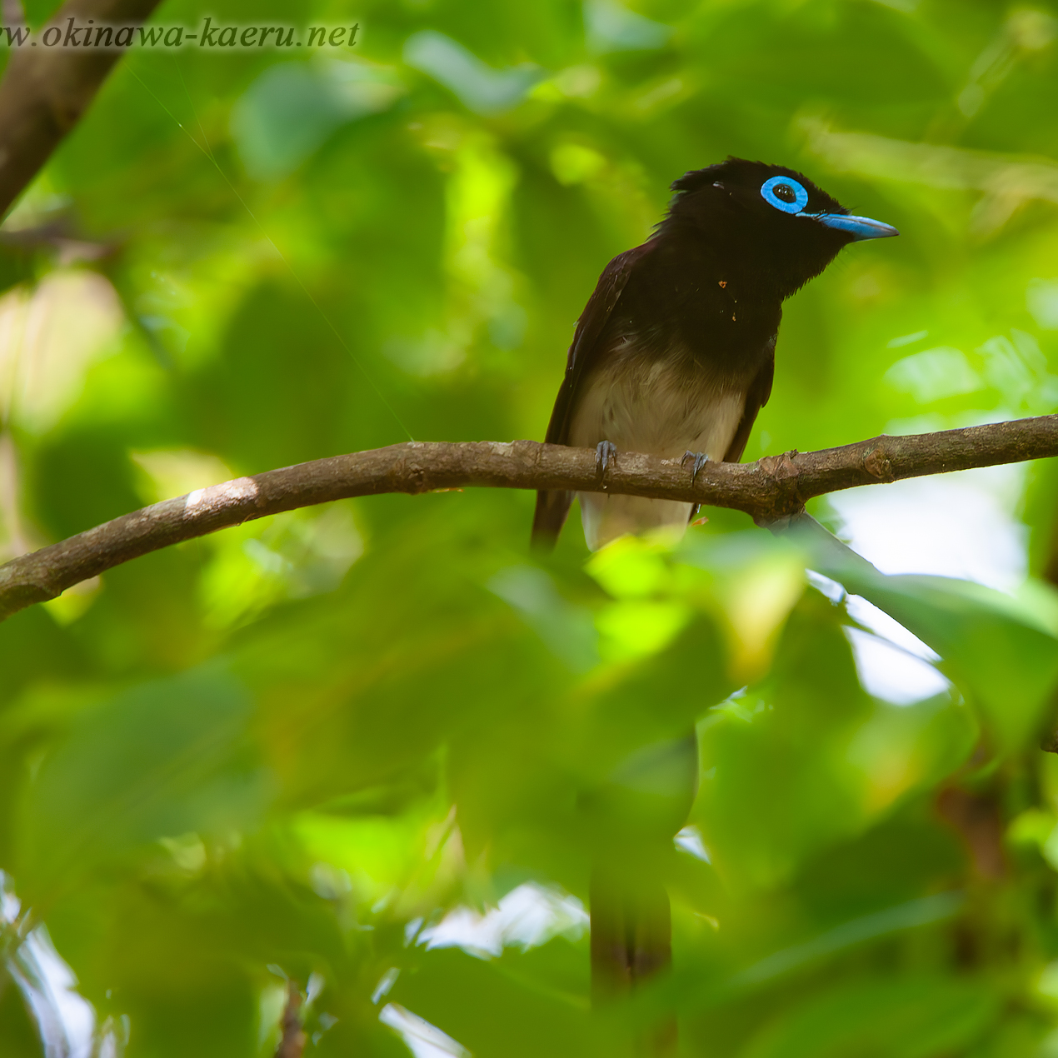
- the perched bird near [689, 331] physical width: 44 mm
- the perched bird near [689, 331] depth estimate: 372 mm
